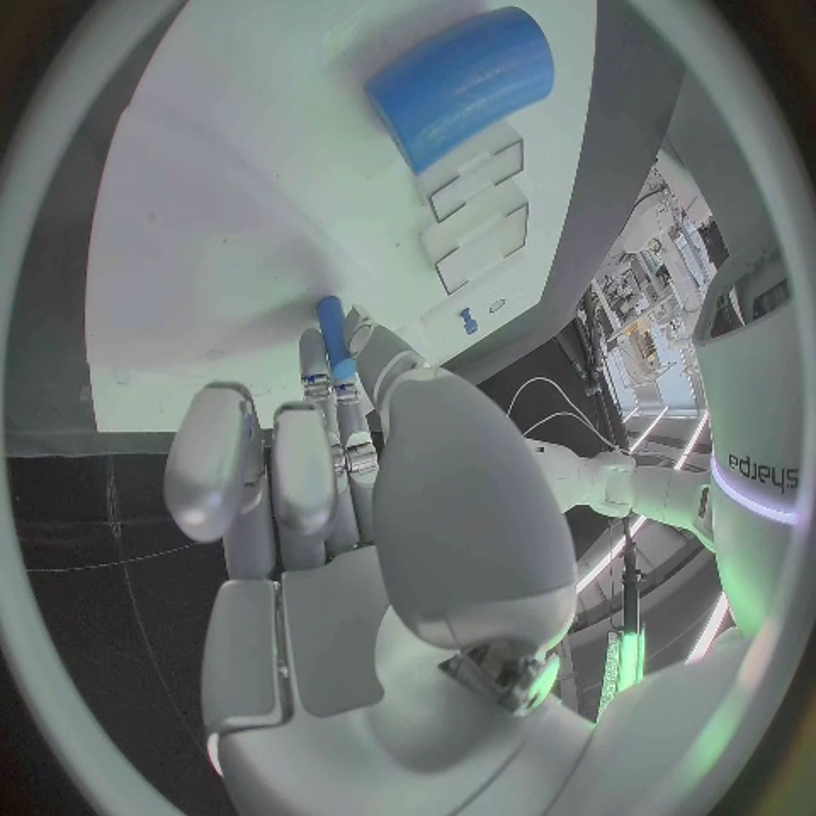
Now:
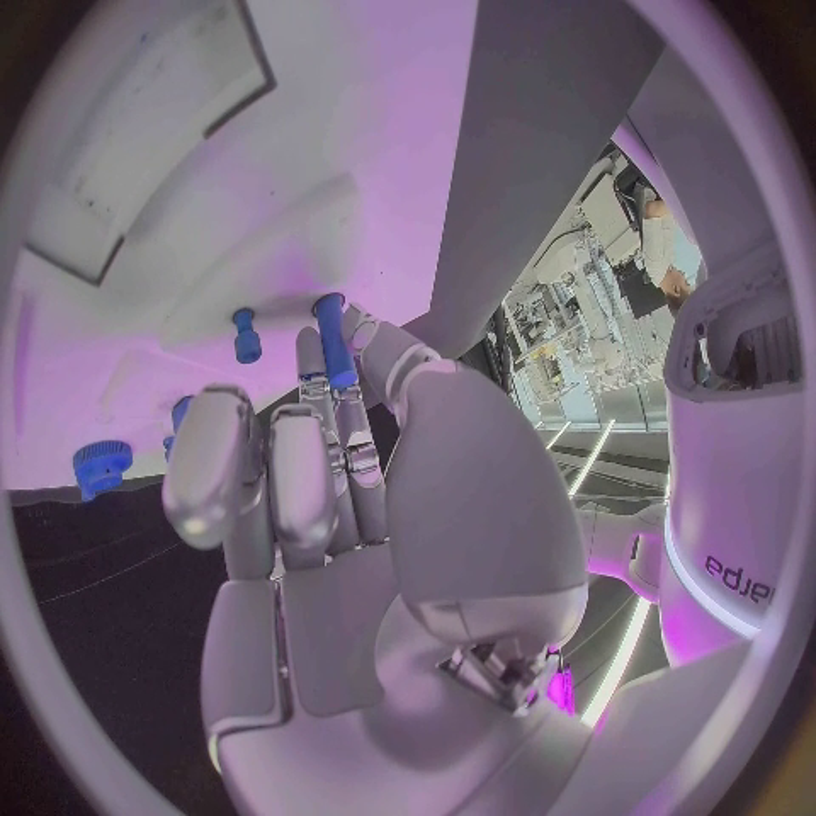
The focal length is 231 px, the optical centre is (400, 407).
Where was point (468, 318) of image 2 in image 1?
[564, 303]
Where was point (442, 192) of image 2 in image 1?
[554, 245]
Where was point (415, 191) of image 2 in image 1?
[543, 249]
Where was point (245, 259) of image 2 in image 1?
[476, 285]
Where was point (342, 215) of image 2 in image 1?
[514, 265]
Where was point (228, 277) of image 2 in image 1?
[467, 293]
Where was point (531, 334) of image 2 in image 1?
[623, 308]
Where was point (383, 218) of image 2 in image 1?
[528, 263]
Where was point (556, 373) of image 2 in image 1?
[651, 351]
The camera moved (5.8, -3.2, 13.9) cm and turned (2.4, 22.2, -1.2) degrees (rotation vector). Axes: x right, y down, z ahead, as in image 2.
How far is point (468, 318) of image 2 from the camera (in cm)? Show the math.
In image 1: (564, 303)
Lens distortion: too large to triangulate
Depth by eye ≈ 34.2 cm
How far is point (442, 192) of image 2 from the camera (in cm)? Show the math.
In image 1: (554, 245)
Lens distortion: too large to triangulate
Depth by eye ≈ 10.3 cm
